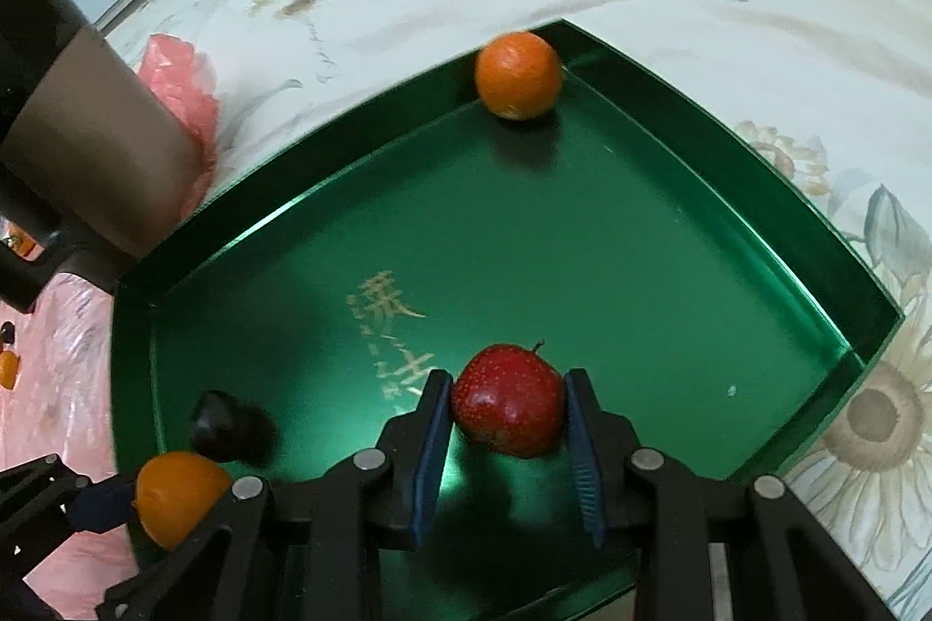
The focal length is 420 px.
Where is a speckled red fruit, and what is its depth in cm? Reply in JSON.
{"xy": [509, 393], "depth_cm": 10.2}
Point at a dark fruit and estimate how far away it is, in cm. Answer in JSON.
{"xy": [229, 430], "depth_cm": 12.1}
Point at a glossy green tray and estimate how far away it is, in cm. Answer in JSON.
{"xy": [618, 230], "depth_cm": 16.1}
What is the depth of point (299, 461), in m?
0.132
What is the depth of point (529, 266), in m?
0.158
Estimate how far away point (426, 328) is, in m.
0.151
